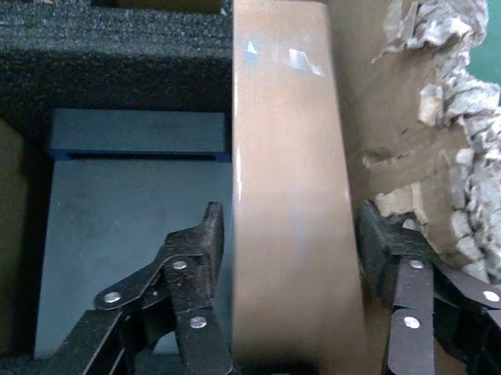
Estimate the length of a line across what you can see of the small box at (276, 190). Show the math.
Actual size ≈ 4.7 cm
Opposite edges: (232, 190), (349, 190)
Size in the image = 349 - 232 = 117 px
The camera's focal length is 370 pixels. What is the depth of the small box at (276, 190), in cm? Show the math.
Depth = focal length · actual size / size in the image = 370 · 4.7 / 117 = 14.9 cm
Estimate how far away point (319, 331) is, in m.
0.13
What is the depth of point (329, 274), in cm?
13.9
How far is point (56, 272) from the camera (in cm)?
32.3
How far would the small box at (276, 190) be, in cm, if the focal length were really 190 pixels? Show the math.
Depth = focal length · actual size / size in the image = 190 · 4.7 / 117 = 7.6 cm
